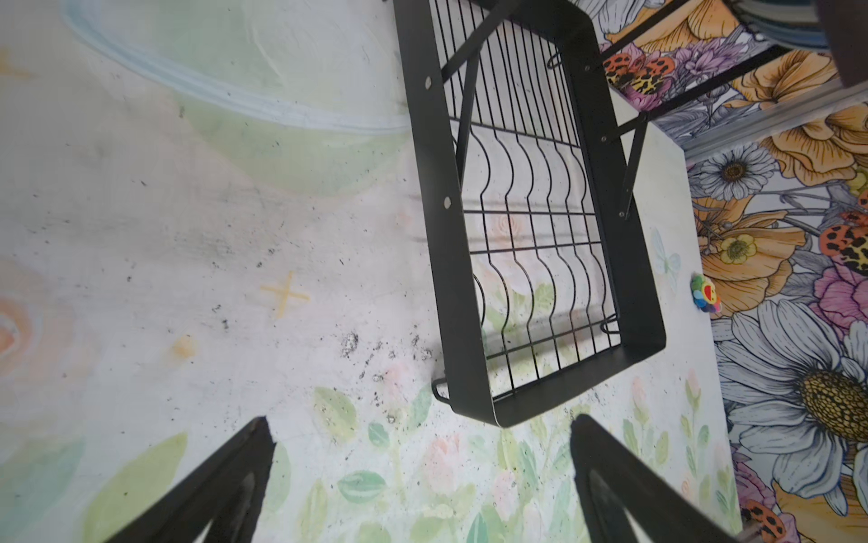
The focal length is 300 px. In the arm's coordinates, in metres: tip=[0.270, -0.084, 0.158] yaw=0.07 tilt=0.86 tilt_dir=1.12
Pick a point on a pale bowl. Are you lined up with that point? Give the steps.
Pale bowl: pixel (783, 18)
Spot straight below the gripper: (317, 386)
Error right in the picture ≈ 0.245 m
Error up in the picture ≈ 0.225 m
Picture right, in the arm's axes = (cos(yaw), sin(yaw)) = (cos(0.07), sin(0.07)) = (0.998, 0.070)
Picture up, in the arm's axes = (-sin(yaw), cos(yaw)) = (-0.070, 0.998)
Move = error right × picture right + error up × picture up = 0.245 × (0.998, 0.070) + 0.225 × (-0.070, 0.998) = (0.229, 0.242) m
New position = tip + move = (0.270, -0.084) + (0.229, 0.242) = (0.499, 0.158) m
Distance to move = √(0.229² + 0.242²) = 0.333 m
Lined up (within 0.02 m)? 0.333 ≥ 0.02, so no
